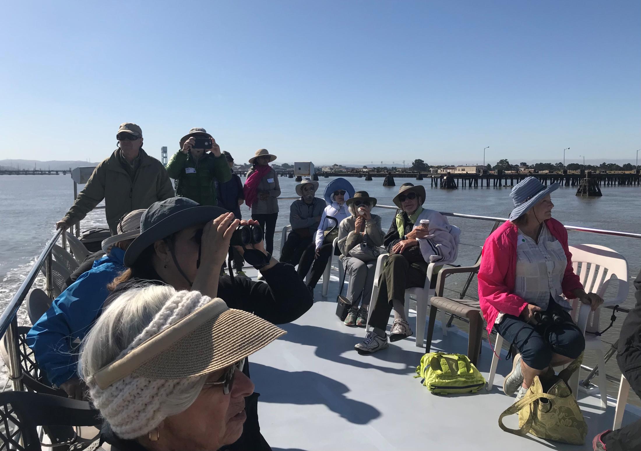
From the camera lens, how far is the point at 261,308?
1.88 meters

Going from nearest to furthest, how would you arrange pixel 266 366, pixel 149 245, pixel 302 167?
1. pixel 149 245
2. pixel 266 366
3. pixel 302 167

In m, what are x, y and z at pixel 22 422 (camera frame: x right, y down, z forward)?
(-0.72, 0.48, 1.11)

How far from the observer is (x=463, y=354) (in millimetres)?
3248

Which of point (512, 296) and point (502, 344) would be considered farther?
point (502, 344)

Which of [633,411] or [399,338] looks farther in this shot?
[399,338]

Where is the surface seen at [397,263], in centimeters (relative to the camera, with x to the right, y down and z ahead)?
(56, 28, 331)

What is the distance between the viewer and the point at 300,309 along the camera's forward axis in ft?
6.07

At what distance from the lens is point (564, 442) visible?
6.90ft

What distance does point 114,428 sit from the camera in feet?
2.55

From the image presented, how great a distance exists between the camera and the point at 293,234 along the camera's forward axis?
4914 mm

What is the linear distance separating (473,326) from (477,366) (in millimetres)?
324

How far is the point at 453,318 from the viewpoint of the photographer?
4.04 meters

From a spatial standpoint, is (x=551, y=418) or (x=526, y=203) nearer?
(x=551, y=418)

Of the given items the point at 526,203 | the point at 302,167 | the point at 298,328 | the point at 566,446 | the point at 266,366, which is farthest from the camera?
the point at 302,167

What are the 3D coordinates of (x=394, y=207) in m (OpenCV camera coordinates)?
(0.72, -0.17, 4.46)

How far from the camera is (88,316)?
157 centimetres

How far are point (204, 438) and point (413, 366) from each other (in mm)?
2384

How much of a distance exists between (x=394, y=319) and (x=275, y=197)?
2404 mm

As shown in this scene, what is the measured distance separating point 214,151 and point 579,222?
1001 inches

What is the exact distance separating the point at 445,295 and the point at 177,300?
7280 millimetres

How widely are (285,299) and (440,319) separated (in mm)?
2323

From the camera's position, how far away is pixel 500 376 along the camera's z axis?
2.84m
